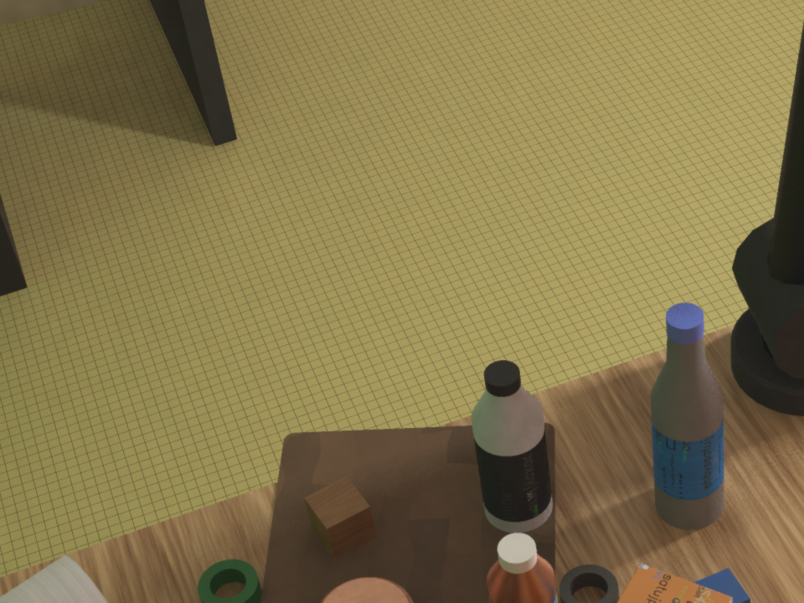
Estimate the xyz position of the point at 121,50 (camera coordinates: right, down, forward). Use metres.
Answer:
(-0.547, -0.490, 3.531)

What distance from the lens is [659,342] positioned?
9.111ft

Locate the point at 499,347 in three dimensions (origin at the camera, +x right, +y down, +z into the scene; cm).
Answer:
(15.2, 7.2, 281.2)

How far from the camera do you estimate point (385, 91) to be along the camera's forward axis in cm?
332.8

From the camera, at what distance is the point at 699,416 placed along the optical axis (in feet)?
4.831

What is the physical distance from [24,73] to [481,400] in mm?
2220

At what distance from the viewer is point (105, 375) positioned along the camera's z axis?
2.877 metres

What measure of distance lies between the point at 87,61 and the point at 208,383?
95.6cm

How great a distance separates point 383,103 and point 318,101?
12.4 centimetres

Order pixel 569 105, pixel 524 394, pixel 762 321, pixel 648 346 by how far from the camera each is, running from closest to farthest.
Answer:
pixel 524 394
pixel 762 321
pixel 648 346
pixel 569 105

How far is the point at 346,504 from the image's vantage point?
157.9 centimetres

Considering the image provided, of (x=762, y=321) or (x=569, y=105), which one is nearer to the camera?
(x=762, y=321)

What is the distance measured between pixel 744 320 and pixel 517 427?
0.308 m

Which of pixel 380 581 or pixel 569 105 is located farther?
pixel 569 105

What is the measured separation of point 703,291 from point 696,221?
0.166 metres

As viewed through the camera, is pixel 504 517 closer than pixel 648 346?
Yes

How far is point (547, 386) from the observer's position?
8.990 ft

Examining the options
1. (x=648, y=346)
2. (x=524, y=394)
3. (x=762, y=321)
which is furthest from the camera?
(x=648, y=346)

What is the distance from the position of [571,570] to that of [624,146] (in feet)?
5.553

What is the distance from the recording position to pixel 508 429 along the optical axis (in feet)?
4.931

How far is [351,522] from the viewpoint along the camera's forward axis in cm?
157.3

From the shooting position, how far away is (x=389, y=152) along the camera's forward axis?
125.85 inches

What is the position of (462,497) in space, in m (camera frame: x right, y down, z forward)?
(0.055, 0.176, 1.625)
